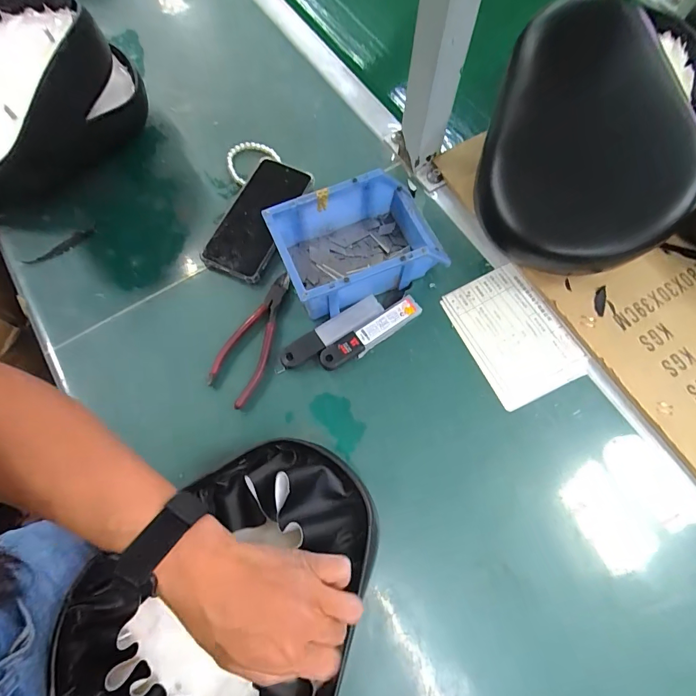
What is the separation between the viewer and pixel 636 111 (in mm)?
429

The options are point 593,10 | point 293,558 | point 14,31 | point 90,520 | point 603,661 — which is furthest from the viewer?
point 14,31

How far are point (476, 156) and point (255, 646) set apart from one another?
0.54 metres

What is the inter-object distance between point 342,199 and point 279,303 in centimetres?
13.9

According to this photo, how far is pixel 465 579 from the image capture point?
0.40 meters

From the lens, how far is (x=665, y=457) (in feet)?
1.37

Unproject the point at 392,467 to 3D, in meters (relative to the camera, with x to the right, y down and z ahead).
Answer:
(0.047, 0.126, 0.429)

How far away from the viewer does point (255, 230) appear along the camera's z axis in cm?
49.4

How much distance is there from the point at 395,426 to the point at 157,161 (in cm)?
47.7

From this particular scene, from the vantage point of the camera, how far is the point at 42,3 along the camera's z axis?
0.47 meters

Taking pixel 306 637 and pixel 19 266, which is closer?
pixel 306 637

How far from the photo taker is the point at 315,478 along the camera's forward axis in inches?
13.48

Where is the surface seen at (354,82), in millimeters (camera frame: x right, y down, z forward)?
(10, -387, 593)

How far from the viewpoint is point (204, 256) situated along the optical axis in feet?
1.61

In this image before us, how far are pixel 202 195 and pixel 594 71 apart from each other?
474mm

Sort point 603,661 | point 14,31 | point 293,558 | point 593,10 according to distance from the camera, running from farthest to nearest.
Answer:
point 14,31 → point 593,10 → point 603,661 → point 293,558

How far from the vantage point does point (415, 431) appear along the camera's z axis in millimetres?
435

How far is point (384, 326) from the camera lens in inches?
18.16

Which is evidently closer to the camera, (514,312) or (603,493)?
(603,493)

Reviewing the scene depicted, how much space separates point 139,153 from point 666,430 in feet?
2.33

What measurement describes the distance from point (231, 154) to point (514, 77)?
357mm

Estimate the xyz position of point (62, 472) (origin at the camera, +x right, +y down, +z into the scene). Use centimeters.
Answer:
(-17.7, 7.7, 25.3)

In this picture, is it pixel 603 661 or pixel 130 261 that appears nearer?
pixel 603 661
